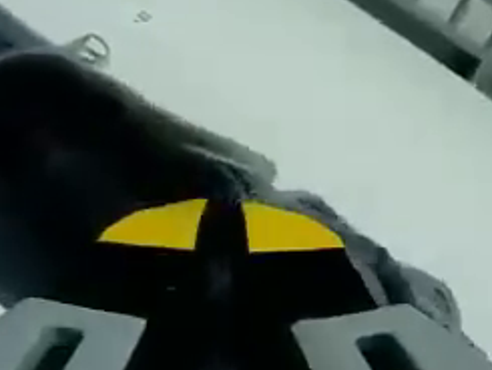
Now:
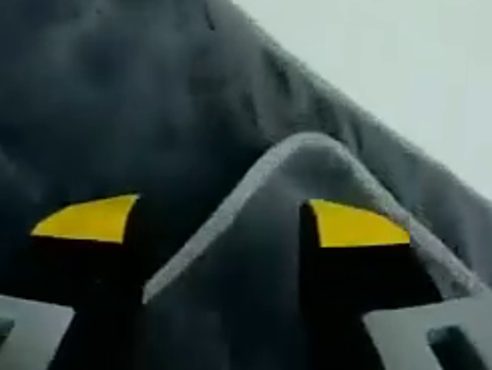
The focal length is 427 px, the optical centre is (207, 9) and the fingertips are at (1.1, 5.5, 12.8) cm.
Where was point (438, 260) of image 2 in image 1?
[371, 270]
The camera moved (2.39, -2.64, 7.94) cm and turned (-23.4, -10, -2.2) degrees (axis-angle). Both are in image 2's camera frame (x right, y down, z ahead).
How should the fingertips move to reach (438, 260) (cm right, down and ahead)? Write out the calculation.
In image 1: (371, 270)
Lens distortion: too large to triangulate
Depth by eye ≈ 15.1 cm
Right of the camera ≈ 10.7 cm
Down from the camera ≈ 11.6 cm
From the fingertips = (right, down, depth) - fingertips = (10.7, 11.6, 15.1) - (1.1, 5.5, 12.8) = (9.6, 6.1, 2.3) cm
Would the fingertips close on that exact spot? no
